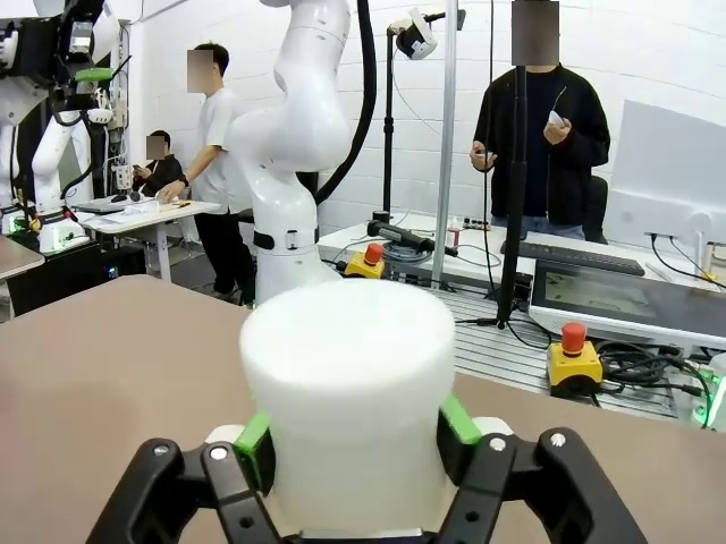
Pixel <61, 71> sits 27.0cm from the camera.
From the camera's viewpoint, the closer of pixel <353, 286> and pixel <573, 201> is pixel <353, 286>.
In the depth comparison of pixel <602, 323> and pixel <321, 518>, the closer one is pixel <321, 518>.
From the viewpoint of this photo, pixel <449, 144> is 84.1cm away.
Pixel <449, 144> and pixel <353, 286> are 78.3cm apart.
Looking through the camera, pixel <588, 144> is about 123.8cm away.
